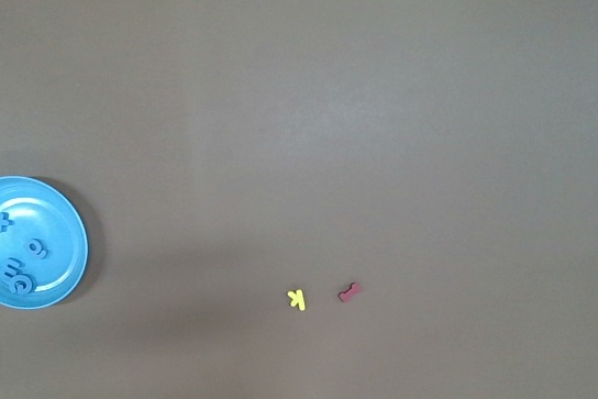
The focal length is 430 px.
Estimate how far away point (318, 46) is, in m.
0.587
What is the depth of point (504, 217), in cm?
63.3
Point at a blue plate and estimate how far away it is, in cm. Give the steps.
Location: (20, 237)
Edges: (20, 177), (20, 308)
Apparent size = 308 − 177 = 131 px
Real size ≈ 19.7 cm
Distance from the camera = focal length × real size ÷ apparent size = 430 × 19.7 ÷ 131 = 64.7 cm
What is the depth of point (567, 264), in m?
0.647
